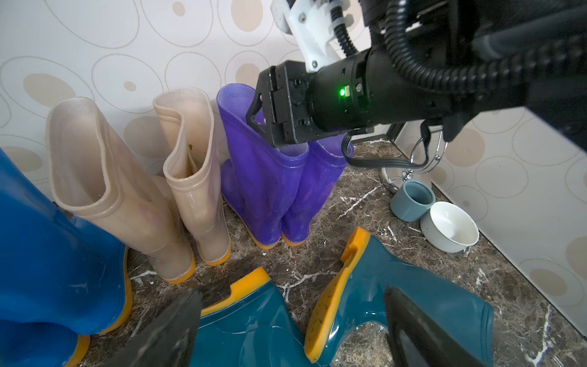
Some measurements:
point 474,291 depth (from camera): 43.6 centimetres
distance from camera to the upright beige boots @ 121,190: 18.8 centimetres
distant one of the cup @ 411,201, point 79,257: the cup @ 411,201
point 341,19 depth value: 16.6 centimetres
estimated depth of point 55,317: 22.5 centimetres
